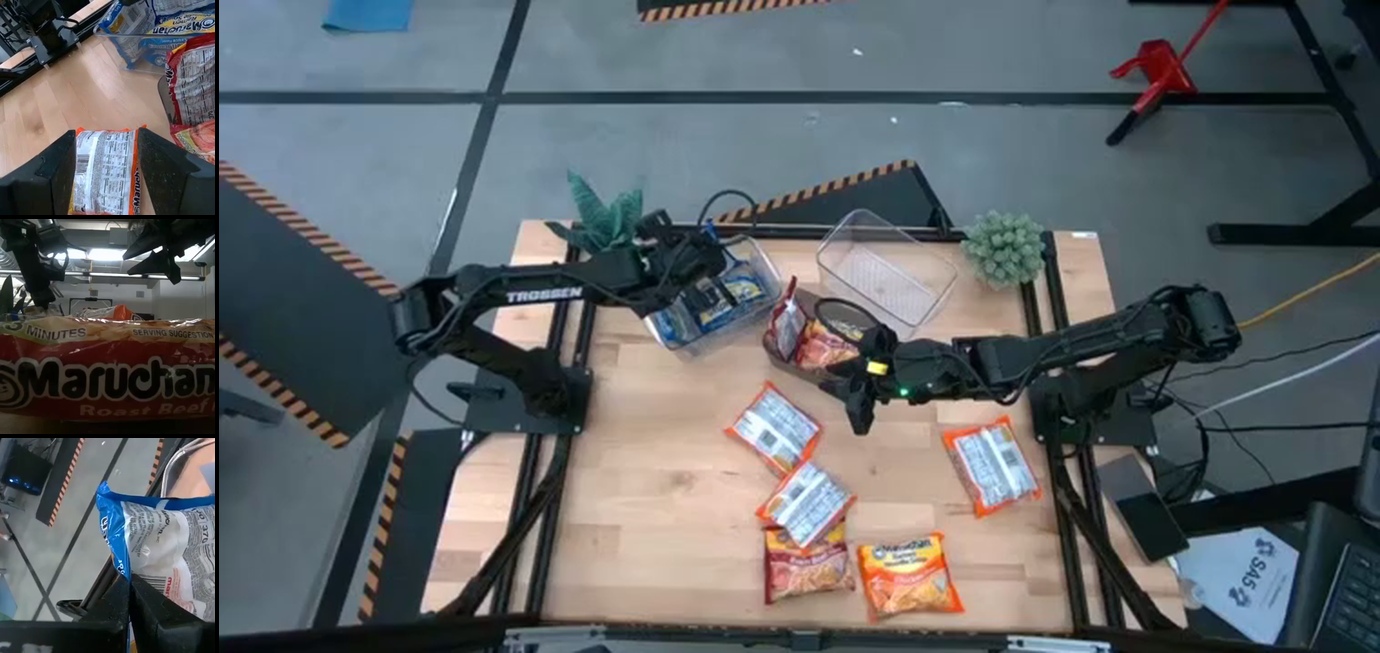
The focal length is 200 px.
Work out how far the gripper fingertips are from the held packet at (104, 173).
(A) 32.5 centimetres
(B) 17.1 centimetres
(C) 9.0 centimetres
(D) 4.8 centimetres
(B) 17.1 centimetres
